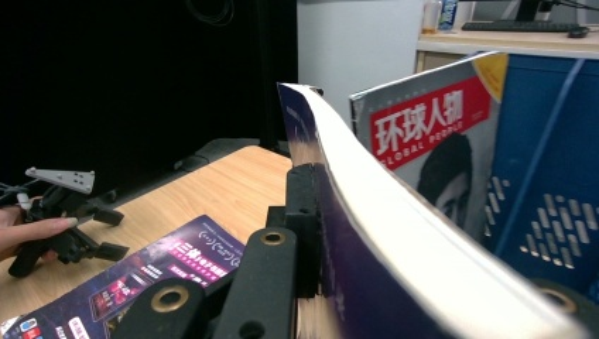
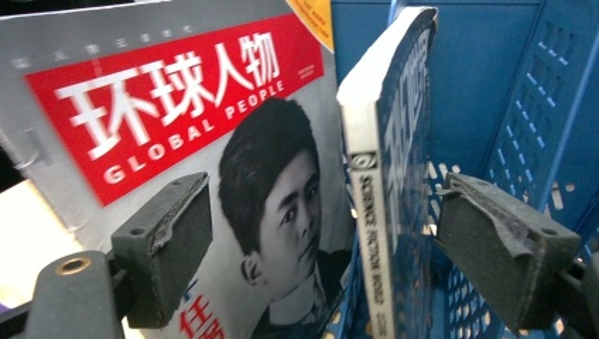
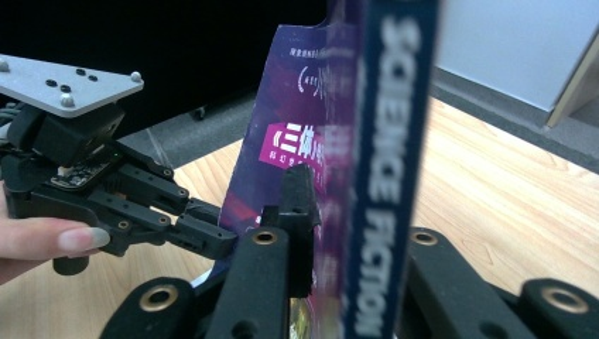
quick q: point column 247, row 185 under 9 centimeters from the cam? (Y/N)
N

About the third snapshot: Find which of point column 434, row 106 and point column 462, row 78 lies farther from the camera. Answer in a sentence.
That's point column 462, row 78.

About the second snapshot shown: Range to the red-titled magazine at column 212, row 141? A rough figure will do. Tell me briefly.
Roughly 15 centimeters.

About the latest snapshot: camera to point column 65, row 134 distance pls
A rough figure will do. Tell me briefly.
Roughly 16 centimeters.

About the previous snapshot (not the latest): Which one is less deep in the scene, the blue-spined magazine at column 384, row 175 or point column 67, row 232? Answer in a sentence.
The closer one is the blue-spined magazine at column 384, row 175.

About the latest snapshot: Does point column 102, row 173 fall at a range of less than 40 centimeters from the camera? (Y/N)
Y

